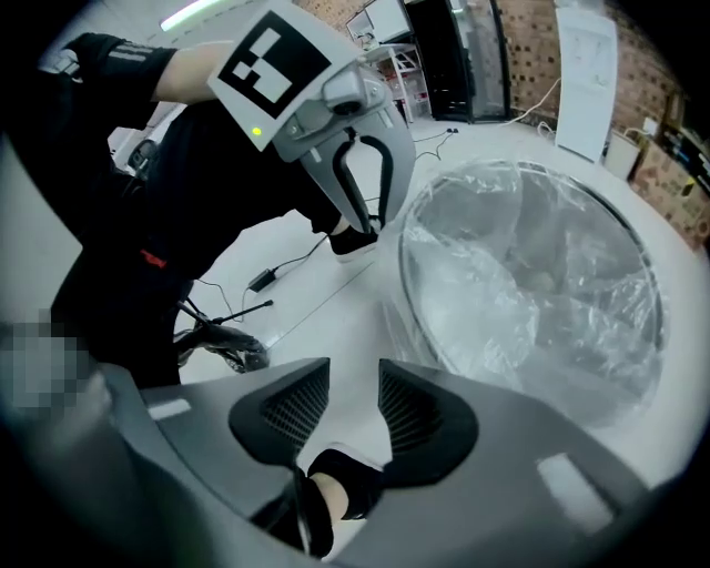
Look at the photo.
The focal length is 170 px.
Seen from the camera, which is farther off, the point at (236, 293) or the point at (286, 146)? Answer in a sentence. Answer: The more distant is the point at (236, 293).
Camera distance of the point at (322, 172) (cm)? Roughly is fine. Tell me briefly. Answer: 14 cm, roughly.
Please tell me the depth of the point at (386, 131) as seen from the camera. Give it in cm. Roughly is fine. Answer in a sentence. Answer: The camera is 11 cm from the point at (386, 131).
